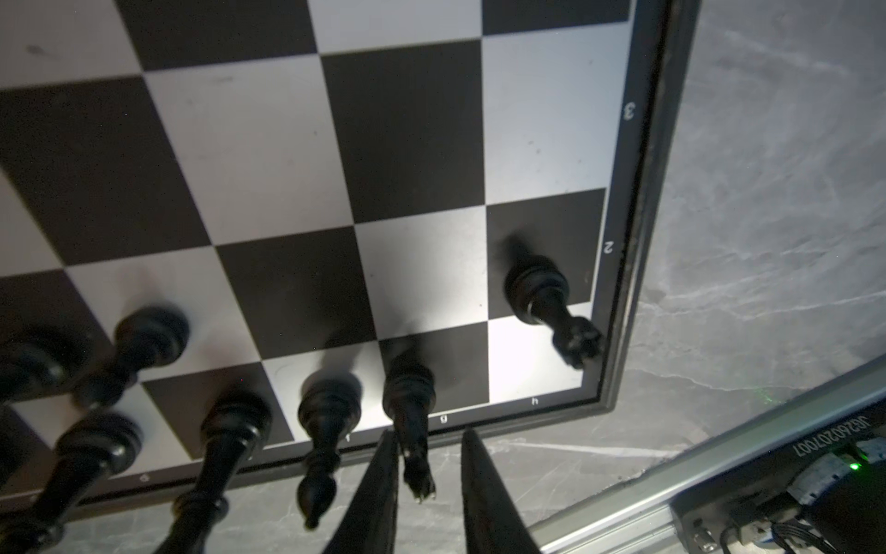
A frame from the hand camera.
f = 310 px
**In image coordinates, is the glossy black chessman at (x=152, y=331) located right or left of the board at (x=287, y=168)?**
left

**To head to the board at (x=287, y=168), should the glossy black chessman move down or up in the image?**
up

